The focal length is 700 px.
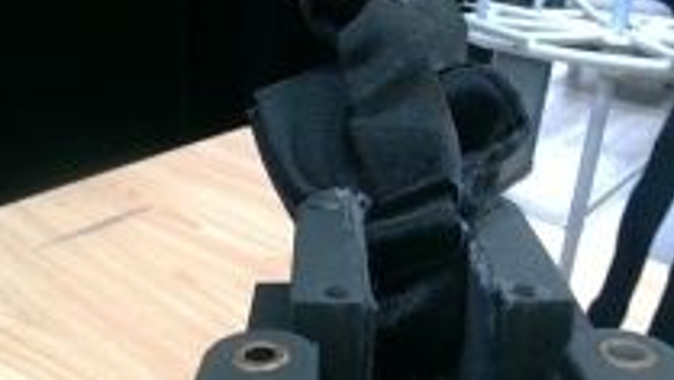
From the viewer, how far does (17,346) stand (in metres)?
0.38

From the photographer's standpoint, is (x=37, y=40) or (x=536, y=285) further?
(x=37, y=40)

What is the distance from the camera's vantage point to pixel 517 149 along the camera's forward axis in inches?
4.63

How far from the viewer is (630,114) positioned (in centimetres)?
296.3

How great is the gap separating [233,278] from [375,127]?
0.36m

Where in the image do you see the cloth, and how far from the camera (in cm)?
[391,130], 10.5 cm

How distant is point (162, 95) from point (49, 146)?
26.5cm

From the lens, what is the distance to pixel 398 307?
92mm

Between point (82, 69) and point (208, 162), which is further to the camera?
point (82, 69)

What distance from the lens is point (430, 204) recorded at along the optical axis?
0.10 m

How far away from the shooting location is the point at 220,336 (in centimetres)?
39.7

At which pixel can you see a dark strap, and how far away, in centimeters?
(669,169), 16.5 centimeters

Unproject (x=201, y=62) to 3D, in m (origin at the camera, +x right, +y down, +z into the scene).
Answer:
(-0.284, -0.267, 1.491)

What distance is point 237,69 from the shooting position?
158.2cm

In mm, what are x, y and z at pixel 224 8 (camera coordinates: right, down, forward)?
(-238, -385, 1501)

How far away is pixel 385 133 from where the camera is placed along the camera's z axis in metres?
0.10

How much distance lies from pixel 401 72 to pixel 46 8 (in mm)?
1210

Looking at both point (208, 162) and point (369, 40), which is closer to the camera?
point (369, 40)

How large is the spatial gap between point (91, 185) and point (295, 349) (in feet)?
1.74
